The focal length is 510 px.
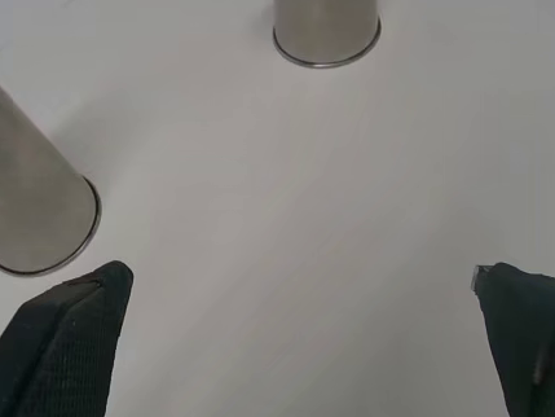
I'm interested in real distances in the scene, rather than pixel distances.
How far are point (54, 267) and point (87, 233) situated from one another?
0.073 feet

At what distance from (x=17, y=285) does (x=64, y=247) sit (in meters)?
0.029

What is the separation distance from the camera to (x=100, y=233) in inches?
9.71

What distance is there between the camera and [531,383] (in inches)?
3.13

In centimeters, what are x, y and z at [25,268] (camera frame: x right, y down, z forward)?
(-11.9, 2.8, 23.5)

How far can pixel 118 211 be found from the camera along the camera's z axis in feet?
0.825

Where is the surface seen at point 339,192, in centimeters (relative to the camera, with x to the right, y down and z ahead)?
(2.9, -0.7, 23.8)

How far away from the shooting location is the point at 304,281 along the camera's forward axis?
21.3 cm

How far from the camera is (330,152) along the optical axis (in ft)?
0.827

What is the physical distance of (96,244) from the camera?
24.4cm

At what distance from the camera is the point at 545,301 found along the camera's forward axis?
0.251ft

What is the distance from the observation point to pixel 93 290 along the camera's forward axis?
0.083 metres

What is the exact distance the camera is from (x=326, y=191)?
24.0 centimetres

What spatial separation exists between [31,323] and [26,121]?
0.513ft

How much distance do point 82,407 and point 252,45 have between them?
0.257 m

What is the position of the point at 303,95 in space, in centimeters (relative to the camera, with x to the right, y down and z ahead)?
(1.4, -6.0, 27.5)
